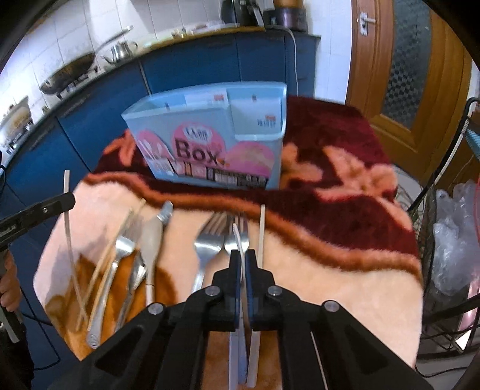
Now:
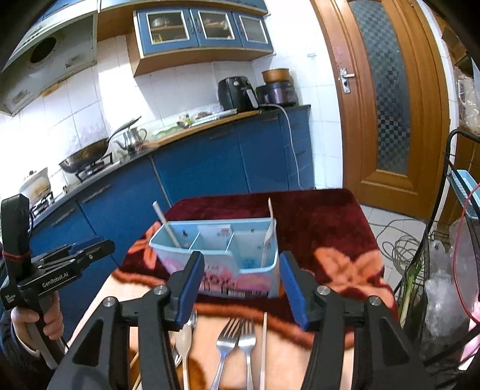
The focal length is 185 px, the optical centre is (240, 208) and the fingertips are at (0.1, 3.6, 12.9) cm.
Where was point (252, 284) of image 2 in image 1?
[249, 163]
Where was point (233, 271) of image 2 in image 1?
[226, 138]
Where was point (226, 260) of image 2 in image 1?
[218, 119]
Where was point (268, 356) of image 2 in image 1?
[267, 266]
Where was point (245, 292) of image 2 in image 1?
[238, 178]
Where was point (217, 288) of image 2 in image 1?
[202, 170]
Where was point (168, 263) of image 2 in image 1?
[143, 139]
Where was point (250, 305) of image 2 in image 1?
[242, 196]
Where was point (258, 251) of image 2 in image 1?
[258, 128]
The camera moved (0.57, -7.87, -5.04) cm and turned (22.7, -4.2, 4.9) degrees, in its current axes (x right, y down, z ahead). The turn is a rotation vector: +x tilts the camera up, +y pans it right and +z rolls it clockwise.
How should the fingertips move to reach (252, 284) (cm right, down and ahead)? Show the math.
In image 1: (249, 163)
Lens distortion: too large to triangulate
Estimated depth ≈ 24.1 cm
Right of the camera ≈ 1.7 cm
Down from the camera ≈ 10.6 cm
Offset = (right, down, depth) - fingertips = (1.7, 10.6, 24.1) - (0.1, 3.6, 12.9) = (1.6, 7.0, 11.2) cm
If I closed now, would that point be between the fingertips? no
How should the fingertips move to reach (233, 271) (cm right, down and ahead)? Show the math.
In image 1: (226, 138)
Lens distortion: too large to triangulate
Estimated depth ≈ 23.0 cm
Right of the camera ≈ -0.9 cm
Down from the camera ≈ 8.2 cm
Offset = (right, down, depth) - fingertips = (-0.9, 8.2, 23.0) - (0.1, 3.6, 12.9) = (-1.0, 4.6, 10.1) cm
If I closed now, would that point be between the fingertips? no
